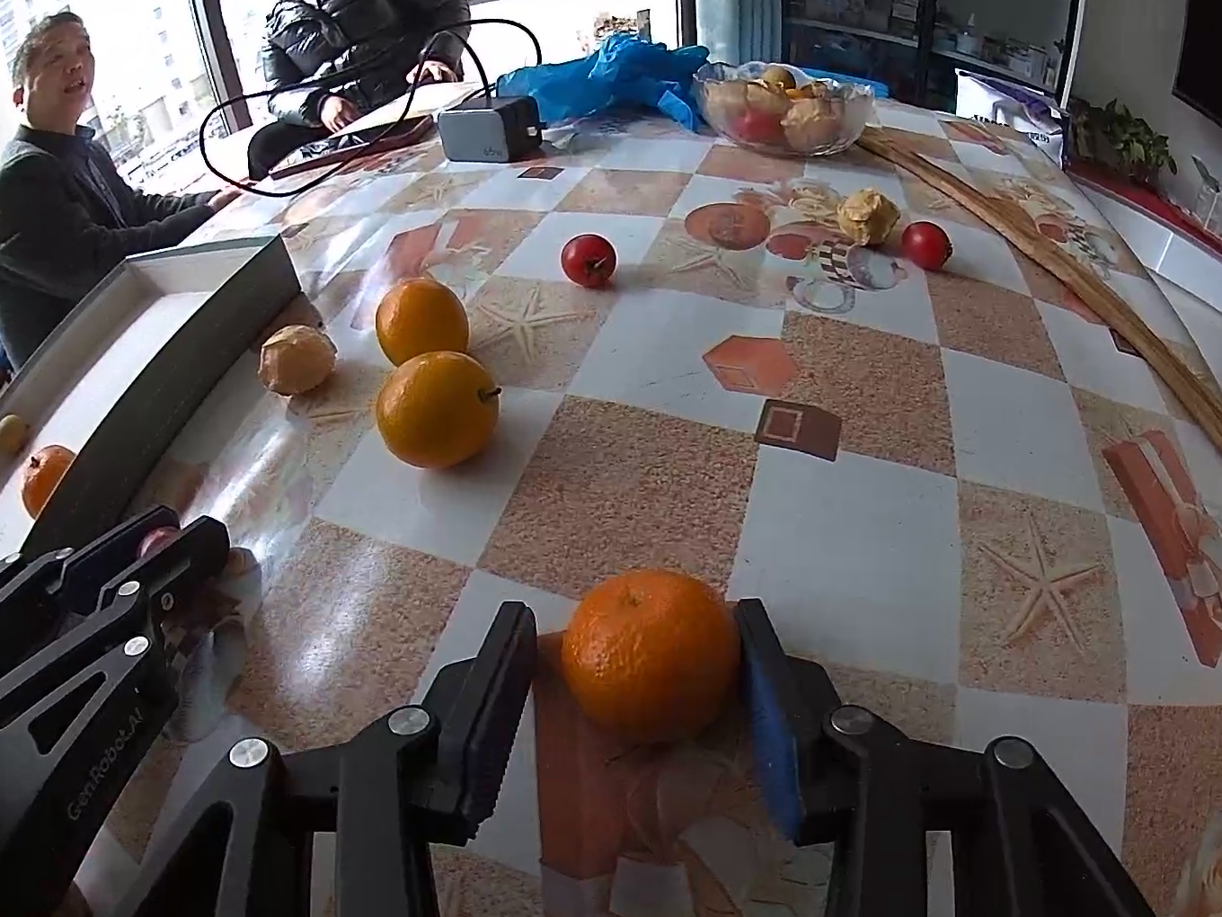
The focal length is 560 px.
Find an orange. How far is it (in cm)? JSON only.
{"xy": [652, 643], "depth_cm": 9.8}
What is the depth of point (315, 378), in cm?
18.3
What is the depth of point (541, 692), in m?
0.120
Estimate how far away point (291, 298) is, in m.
0.237
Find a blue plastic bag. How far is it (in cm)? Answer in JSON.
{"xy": [627, 70], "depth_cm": 34.9}
